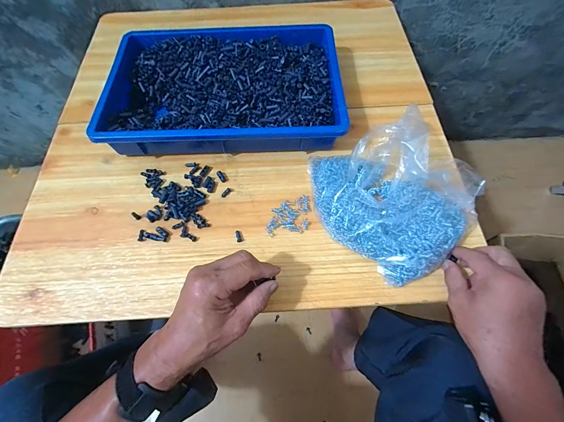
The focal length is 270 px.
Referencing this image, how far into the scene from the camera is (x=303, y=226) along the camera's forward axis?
385 mm

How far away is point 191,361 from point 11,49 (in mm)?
910

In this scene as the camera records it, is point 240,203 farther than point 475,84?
No

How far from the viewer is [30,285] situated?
361 millimetres

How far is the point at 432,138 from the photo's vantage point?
0.45 m

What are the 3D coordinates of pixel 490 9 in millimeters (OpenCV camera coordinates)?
(497, -481, 655)

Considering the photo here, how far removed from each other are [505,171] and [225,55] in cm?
126.4

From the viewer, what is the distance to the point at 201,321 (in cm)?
25.6

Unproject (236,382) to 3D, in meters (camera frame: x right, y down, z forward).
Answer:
(-0.128, 0.477, 0.764)

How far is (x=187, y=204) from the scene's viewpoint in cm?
39.2

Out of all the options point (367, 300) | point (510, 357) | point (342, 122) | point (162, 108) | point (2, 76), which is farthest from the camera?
point (2, 76)

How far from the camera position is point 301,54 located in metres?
0.47

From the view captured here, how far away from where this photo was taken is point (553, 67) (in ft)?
2.71

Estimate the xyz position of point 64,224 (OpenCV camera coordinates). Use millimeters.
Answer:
(-317, 20, 400)

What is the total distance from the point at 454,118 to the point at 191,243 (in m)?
1.05

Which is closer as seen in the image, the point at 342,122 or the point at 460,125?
the point at 342,122

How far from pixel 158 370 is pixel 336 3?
0.75 m

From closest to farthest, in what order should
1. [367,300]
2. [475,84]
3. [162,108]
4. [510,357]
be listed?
[510,357] < [367,300] < [162,108] < [475,84]

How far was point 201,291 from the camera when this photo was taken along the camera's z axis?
10.06 inches

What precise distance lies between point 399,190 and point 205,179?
0.922 feet

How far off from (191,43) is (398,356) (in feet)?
2.02

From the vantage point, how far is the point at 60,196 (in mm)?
413

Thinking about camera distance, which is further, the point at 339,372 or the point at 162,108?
the point at 339,372
